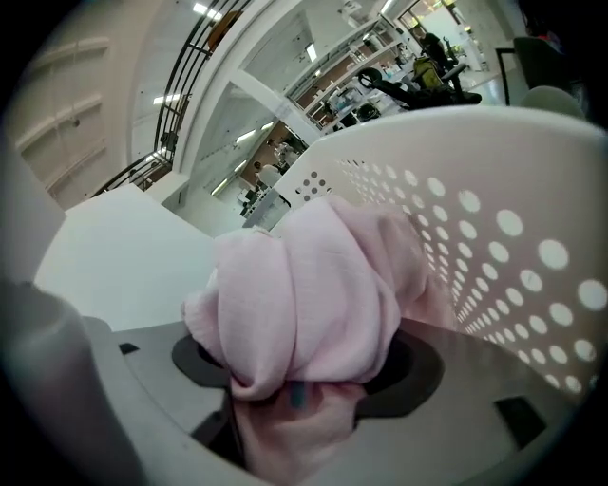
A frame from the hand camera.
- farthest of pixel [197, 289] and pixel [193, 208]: Pixel [193, 208].
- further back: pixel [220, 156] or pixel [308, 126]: Pixel [220, 156].
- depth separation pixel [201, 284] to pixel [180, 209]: 2.47 m.
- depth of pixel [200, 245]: 1.14 m.
